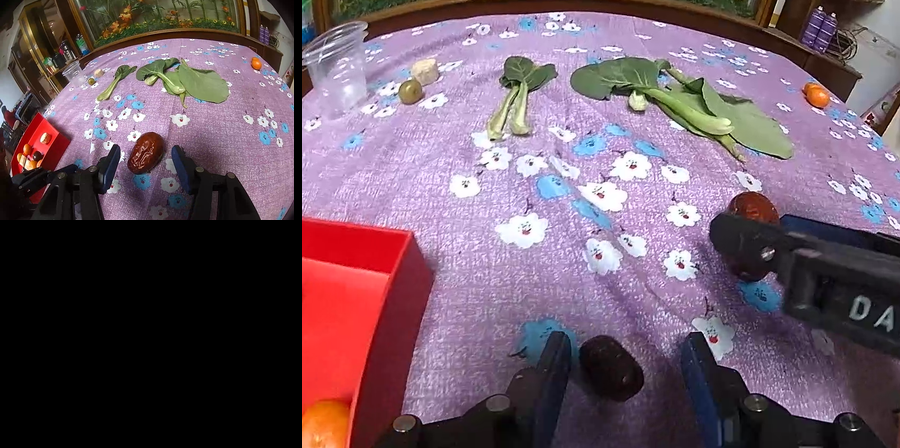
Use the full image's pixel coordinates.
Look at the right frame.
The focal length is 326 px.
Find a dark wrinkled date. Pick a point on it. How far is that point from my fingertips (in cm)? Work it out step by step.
Where the fingertips would meet: pixel (627, 340), depth ≈ 13.1 cm
Dark wrinkled date: pixel (611, 367), depth ≈ 11.0 cm
Forward = object depth - fingertip depth = 11.0 - 13.1 = -2.1 cm
Right of the fingertips ≈ -0.6 cm
Down from the fingertips ≈ 0.5 cm
Total distance = sqrt(forward^2 + right^2 + down^2) = sqrt((-2.1)^2 + (-0.6)^2 + 0.5^2) = 2.2 cm
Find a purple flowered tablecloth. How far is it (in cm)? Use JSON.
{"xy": [549, 194], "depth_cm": 16.8}
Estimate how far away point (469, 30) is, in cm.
33.7
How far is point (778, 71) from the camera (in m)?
0.463
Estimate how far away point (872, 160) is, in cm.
32.3
